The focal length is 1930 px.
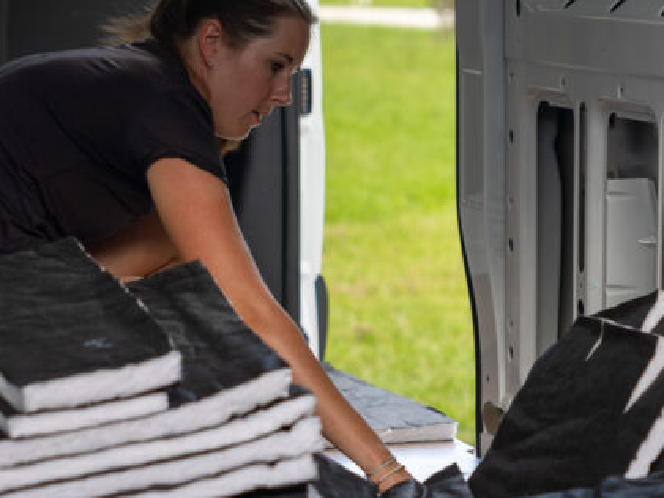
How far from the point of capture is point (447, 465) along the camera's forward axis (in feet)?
6.78

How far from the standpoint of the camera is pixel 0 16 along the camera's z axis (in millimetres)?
4685

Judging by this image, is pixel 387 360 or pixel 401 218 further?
pixel 401 218

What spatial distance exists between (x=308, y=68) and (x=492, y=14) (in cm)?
144

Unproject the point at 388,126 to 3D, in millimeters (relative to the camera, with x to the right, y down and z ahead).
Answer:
(432, -931, 14740)

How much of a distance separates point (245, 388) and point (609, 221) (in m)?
0.92

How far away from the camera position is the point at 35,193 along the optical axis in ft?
10.6

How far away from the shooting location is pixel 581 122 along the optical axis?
2.35 meters

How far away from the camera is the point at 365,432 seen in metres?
2.21

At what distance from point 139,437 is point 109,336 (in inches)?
4.2

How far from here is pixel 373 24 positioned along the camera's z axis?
17667 millimetres

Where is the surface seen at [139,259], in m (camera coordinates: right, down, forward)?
(-0.32, 0.02, 3.21)

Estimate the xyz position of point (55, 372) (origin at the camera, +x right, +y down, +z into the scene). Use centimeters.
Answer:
(-20, 9, 141)

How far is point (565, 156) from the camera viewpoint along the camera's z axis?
8.21ft

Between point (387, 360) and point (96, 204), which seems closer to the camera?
point (96, 204)

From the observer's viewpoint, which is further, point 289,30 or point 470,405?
point 470,405

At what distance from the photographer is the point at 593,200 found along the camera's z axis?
231 centimetres

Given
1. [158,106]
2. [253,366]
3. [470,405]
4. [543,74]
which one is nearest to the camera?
[253,366]

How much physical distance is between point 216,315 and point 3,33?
318 centimetres

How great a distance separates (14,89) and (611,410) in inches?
70.5

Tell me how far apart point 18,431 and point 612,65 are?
1.08 m

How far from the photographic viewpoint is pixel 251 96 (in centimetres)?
308

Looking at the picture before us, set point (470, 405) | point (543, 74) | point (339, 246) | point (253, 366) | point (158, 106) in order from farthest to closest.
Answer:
point (339, 246)
point (470, 405)
point (158, 106)
point (543, 74)
point (253, 366)
